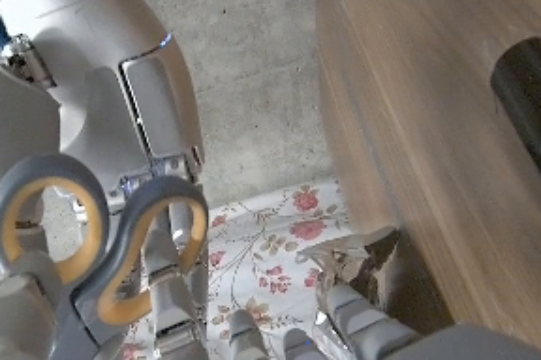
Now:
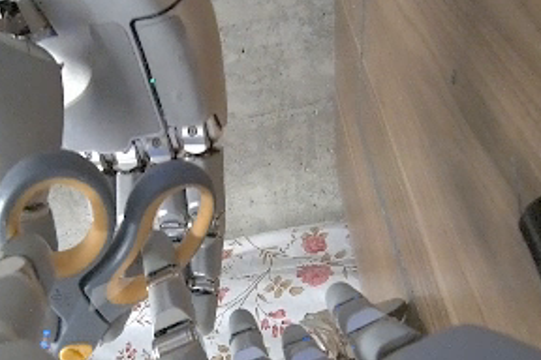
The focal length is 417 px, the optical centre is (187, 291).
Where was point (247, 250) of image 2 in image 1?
[240, 214]
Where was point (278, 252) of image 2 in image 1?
[271, 212]
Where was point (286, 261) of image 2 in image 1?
[279, 220]
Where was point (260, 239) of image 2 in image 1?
[252, 202]
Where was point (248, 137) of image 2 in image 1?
[234, 101]
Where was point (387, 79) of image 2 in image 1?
[367, 13]
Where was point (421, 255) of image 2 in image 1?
[409, 176]
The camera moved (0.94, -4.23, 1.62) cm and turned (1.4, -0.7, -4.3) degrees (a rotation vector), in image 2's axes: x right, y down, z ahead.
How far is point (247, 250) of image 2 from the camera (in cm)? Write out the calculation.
In image 1: (240, 214)
Lens distortion: small, but non-square pixels can throw off triangulation
Depth ~ 91.5 cm
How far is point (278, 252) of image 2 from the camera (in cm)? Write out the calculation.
In image 1: (271, 212)
Lens distortion: small, but non-square pixels can throw off triangulation
Depth ~ 87.7 cm
